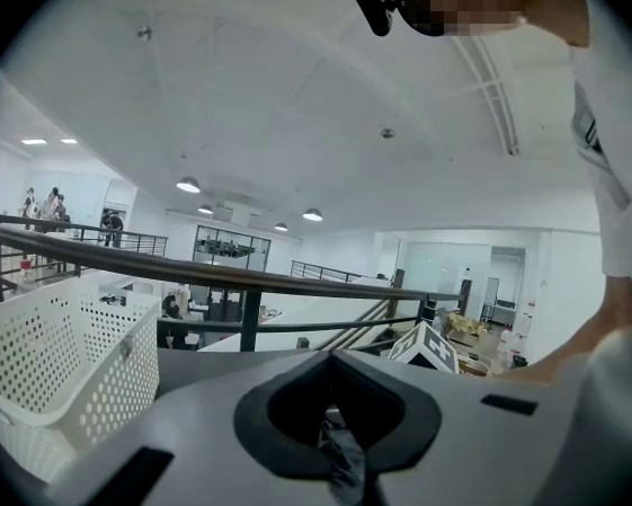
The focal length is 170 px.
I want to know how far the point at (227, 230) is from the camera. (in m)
Roughly 6.28 m.

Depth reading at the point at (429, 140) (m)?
Roughly 2.24 m.

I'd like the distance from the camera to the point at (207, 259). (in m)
Roughly 6.13 m.

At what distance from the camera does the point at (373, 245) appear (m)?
Roughly 4.35 m.

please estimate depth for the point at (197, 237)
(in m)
Roughly 5.98 m.

